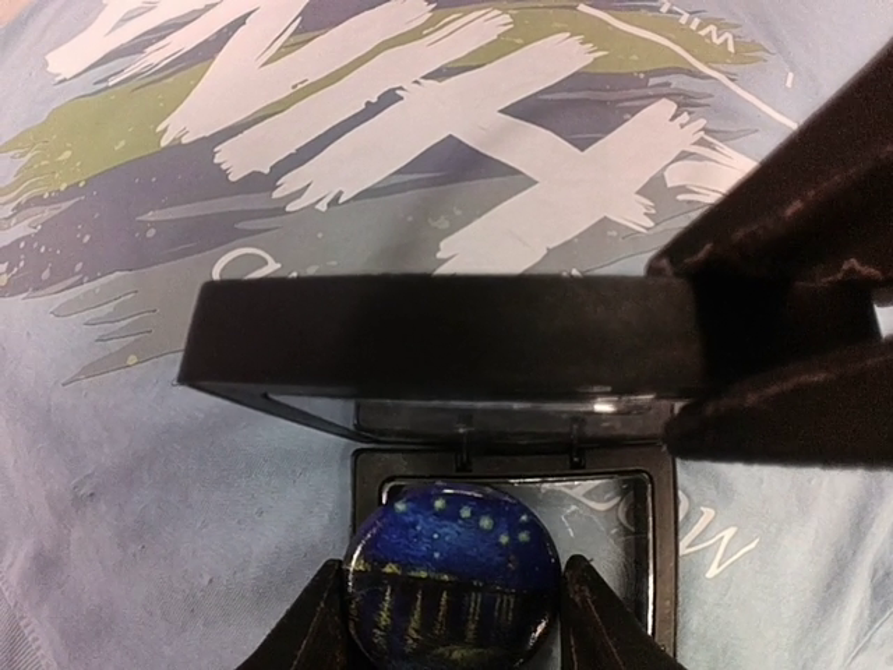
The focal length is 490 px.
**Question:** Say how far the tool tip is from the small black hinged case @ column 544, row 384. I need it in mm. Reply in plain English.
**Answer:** The straight-line distance between the gripper tips and the small black hinged case is 71 mm.

